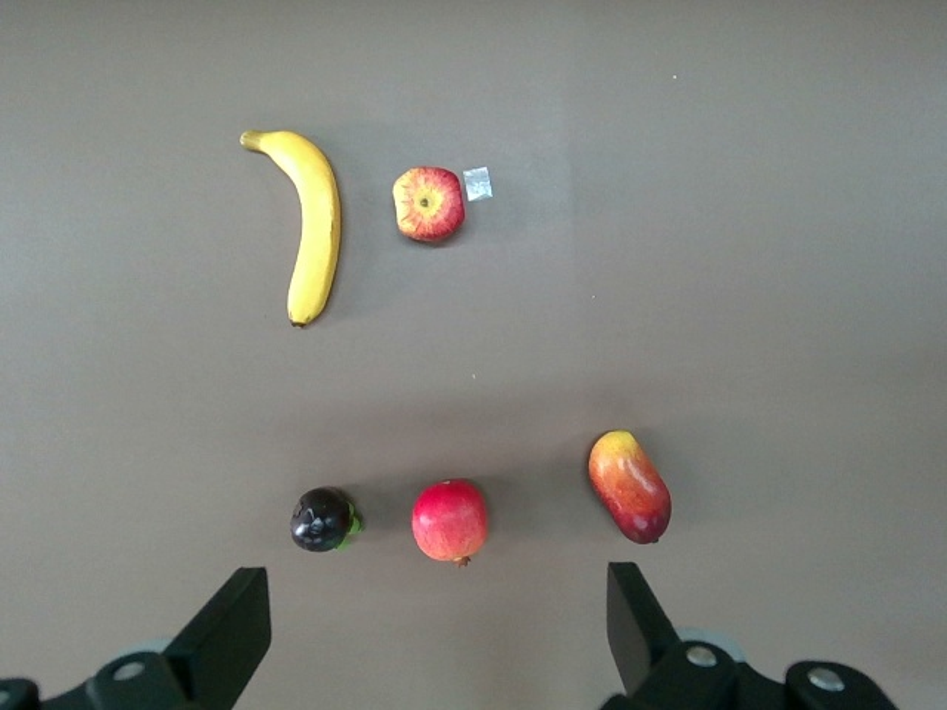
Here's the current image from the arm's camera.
### What's the planar correction from the current tool axis to the apple at pixel (x=429, y=198) in meters? Use signs: + is right and up.
[-0.03, 0.18]

